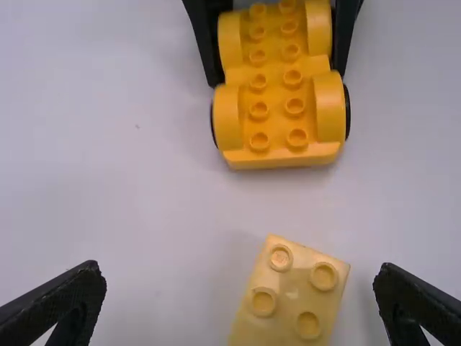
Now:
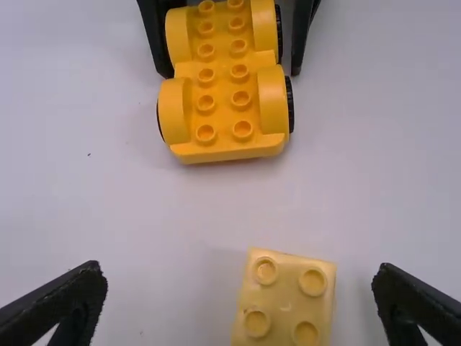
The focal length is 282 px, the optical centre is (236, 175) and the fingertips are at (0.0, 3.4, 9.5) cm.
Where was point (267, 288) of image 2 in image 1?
[278, 274]
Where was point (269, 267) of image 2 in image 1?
[284, 255]
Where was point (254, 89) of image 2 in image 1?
[309, 96]
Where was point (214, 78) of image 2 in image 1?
[267, 84]
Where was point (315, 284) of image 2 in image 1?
[326, 279]
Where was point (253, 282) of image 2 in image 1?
[266, 266]
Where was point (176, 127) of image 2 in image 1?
[230, 134]
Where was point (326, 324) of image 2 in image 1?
[330, 318]
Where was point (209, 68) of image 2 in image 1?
[262, 73]
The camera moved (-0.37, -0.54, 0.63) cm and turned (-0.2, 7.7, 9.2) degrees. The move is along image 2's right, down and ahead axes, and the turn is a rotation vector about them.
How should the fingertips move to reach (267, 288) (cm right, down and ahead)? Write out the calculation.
In image 1: (278, 274)
Lens distortion: small
Without the rotation = (278, 274) rotated by (0.2, -7.7, -9.2) degrees = (255, 267)
Disparity in y = 267 - 288 = -21 px
Pixels from centre = 267 - 175 = 92 px
Depth = (focal length * move down - pixels from centre * move ahead) / disparity = (282 * (-0.54) - 92 * 0.63) / (-21) = (-152.28 - 57.96) / (-21) = -210.24 / (-21) = 10.0 cm
Right of the camera = (x - centre x) * depth / focal length = (267 - 236) * 10.0 / 282 = 1.1 cm
Down from the camera = (y - centre y) * depth / focal length = (288 - 175) * 10.0 / 282 = 4.0 cm
From the fingertips = (right, down, depth) - fingertips = (1.1, 4.0, 10.0) - (0.0, 3.4, 9.5) = (1.1, 0.6, 0.5) cm
Between the fingers? yes
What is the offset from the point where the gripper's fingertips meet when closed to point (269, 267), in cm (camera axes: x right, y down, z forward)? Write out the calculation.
In image 1: (284, 255)
Lens distortion: small
Without the rotation = (284, 255) rotated by (0.2, -7.7, -9.2) degrees = (258, 247)
Disparity in y = 247 - 267 = -20 px
Pixels from centre = 247 - 175 = 72 px
Depth = (focal length * move down - pixels from centre * move ahead) / disparity = (282 * (-0.54) - 72 * 0.63) / (-20) = (-152.28 - 45.36) / (-20) = -197.64 / (-20) = 9.9 cm
Right of the camera = (x - centre x) * depth / focal length = (269 - 236) * 9.9 / 282 = 1.2 cm
Down from the camera = (y - centre y) * depth / focal length = (267 - 175) * 9.9 / 282 = 3.2 cm
From the fingertips = (right, down, depth) - fingertips = (1.2, 3.2, 9.9) - (0.0, 3.4, 9.5) = (1.2, -0.2, 0.4) cm
Between the fingers? yes
